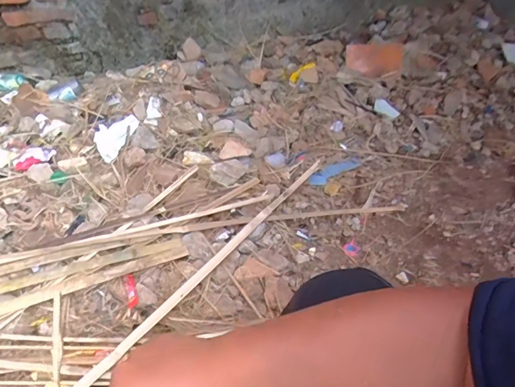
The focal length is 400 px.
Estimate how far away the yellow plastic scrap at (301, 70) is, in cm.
148.6
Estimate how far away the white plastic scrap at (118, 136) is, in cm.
118.1
